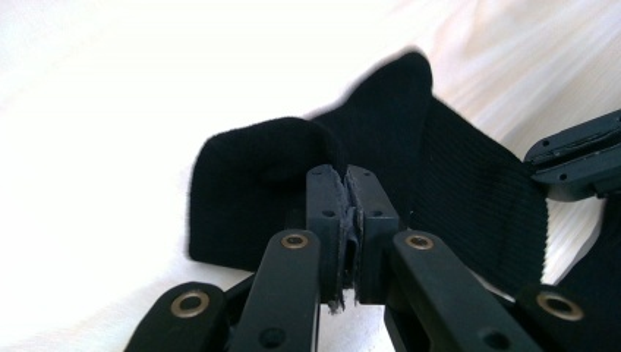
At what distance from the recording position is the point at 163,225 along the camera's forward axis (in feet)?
0.446

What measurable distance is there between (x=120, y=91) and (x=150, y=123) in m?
0.024

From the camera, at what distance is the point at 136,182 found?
141 mm

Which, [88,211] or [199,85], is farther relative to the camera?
[199,85]

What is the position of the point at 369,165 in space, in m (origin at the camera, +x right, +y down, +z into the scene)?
(0.027, -0.005, 0.147)

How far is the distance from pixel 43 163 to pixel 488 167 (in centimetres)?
21.1

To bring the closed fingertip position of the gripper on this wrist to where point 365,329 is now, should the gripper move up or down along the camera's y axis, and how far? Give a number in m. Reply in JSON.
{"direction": "down", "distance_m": 0.056}

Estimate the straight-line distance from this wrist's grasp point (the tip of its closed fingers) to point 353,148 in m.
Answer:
0.043

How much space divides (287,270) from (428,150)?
0.410ft

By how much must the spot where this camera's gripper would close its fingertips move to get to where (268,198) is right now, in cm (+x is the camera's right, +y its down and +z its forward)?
(-2.7, 0.2, 1.5)

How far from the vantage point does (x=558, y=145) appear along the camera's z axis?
13.9 cm

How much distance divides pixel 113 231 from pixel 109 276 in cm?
1.8

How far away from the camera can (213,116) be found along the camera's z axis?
6.19 inches

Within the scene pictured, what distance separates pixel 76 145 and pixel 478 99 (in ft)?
0.688

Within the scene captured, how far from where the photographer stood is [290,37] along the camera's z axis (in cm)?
18.2

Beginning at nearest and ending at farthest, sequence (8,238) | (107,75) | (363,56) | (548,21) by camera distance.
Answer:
(8,238), (107,75), (363,56), (548,21)

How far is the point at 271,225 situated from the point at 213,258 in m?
0.024

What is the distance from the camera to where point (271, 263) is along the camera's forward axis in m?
0.066

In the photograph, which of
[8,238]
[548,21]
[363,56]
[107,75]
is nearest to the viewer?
[8,238]

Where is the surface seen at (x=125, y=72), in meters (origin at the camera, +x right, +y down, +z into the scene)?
(-0.094, -0.052, 0.160)

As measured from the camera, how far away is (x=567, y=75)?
0.200 metres

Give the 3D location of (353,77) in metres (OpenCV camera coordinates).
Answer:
(0.024, -0.055, 0.178)

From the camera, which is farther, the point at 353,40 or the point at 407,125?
the point at 353,40

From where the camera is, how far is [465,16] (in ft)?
0.680

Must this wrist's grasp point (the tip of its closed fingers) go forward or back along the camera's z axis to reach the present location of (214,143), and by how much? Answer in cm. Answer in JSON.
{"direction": "forward", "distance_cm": 2.1}

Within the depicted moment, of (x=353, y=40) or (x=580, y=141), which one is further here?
(x=353, y=40)

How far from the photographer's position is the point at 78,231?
131mm
